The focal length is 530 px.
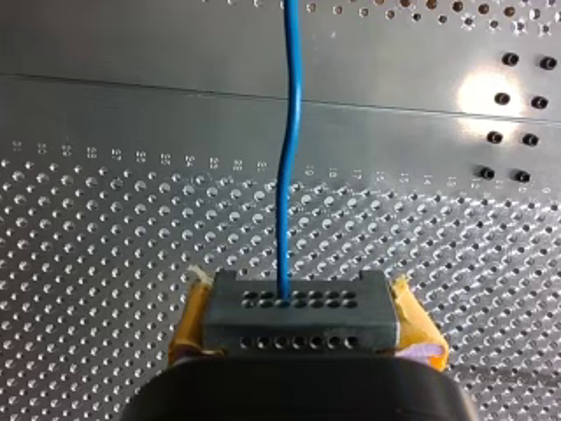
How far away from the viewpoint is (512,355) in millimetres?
487

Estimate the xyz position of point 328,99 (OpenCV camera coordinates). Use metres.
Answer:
(0.039, -0.089, 0.424)

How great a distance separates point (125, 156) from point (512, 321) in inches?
14.68

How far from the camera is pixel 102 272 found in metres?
0.468

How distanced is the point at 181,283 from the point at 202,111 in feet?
0.501

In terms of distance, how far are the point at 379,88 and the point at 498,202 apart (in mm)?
142

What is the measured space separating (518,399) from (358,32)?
1.220 feet

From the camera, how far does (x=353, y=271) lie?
0.466 metres

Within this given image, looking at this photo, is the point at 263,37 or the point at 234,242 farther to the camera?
the point at 234,242

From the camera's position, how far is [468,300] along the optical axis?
0.472m

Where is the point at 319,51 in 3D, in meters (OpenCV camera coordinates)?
(0.031, -0.123, 0.414)

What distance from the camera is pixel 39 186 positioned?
447mm

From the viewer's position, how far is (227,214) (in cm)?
45.2

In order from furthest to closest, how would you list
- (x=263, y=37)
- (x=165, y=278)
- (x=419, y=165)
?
1. (x=165, y=278)
2. (x=419, y=165)
3. (x=263, y=37)

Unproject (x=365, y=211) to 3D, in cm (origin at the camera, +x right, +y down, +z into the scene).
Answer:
(7.3, 0.1, 45.0)

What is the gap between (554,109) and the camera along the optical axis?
42.4 cm

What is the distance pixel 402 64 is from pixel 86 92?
250mm

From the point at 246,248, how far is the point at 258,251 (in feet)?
0.037

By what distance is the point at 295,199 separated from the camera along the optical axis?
448 mm

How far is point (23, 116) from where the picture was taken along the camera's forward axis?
431mm

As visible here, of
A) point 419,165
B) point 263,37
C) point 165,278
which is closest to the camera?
point 263,37

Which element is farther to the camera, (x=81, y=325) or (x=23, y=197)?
(x=81, y=325)
